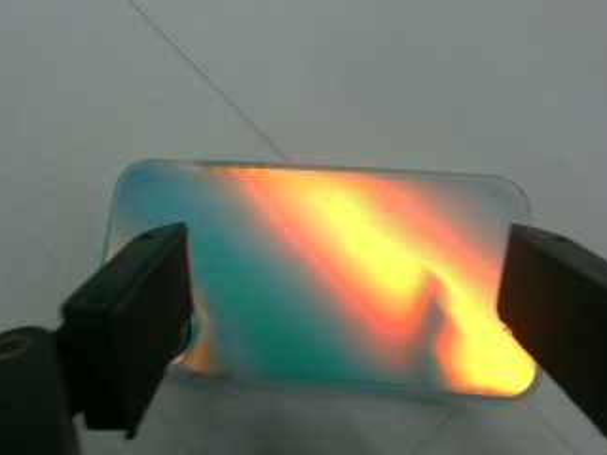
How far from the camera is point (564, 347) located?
0.252 feet

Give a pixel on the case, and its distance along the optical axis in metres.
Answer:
(332, 275), 0.142 metres

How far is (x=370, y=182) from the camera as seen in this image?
150 mm

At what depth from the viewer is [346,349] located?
136mm

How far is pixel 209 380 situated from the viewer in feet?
0.46

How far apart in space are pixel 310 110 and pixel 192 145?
4.9 cm

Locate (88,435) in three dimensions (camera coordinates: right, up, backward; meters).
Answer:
(-0.066, -0.064, -0.126)

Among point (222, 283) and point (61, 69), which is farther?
point (61, 69)

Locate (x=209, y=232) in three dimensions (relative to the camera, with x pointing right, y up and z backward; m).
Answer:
(-0.034, -0.002, -0.149)

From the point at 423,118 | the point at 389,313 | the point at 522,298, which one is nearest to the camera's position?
the point at 522,298

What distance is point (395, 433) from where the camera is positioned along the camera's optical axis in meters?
0.13

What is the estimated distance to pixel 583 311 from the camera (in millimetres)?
71

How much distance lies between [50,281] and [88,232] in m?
0.02

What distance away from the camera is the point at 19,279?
15.5 centimetres

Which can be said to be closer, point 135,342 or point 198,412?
point 135,342

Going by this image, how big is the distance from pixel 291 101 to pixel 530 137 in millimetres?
94

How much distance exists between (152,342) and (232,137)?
0.10 m

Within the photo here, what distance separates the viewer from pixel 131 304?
0.226 ft
